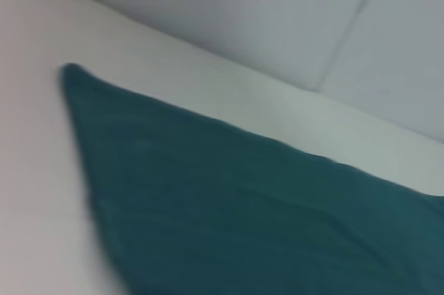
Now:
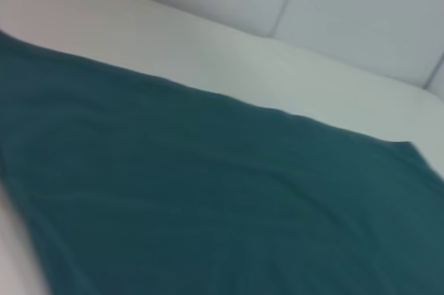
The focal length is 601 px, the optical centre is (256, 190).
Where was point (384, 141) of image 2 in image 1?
[425, 194]
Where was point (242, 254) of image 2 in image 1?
[299, 283]
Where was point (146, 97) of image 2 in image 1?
[209, 137]
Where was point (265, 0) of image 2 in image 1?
[314, 57]
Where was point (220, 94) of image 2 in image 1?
[272, 139]
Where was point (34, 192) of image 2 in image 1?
[120, 212]
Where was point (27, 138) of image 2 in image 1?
[112, 165]
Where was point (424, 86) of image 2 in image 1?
out of view
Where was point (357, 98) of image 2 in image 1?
[397, 152]
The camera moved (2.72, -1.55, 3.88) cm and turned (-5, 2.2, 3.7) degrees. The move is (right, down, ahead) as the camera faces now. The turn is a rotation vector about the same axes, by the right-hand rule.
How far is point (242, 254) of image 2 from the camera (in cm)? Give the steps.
Same point in image 1: (299, 283)
Lens distortion: small
With the camera's turn undone = (299, 283) rotated by (5, -2.2, -3.7) degrees = (280, 228)
Parallax in x = 280 − 242 = 38 px
Pixels from centre = 280 − 256 = 24 px
Depth = (focal length × move right − pixels from centre × move ahead) / parallax = (601 × 2.72 − 24 × 3.88) / 38 = (1634.72 − 93.12) / 38 = 1541.6 / 38 = 40.6 cm
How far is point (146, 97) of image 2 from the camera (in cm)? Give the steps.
Same point in image 1: (209, 137)
Lens distortion: small
With the camera's turn undone = (209, 137) rotated by (5, -2.2, -3.7) degrees = (180, 87)
Parallax in x = 180 − 146 = 34 px
Pixels from centre = 180 − 256 = -76 px
Depth = (focal length × move right − pixels from centre × move ahead) / parallax = (601 × 2.72 − (-76) × 3.88) / 34 = (1634.72 − (-294.88)) / 34 = 1929.6 / 34 = 56.8 cm
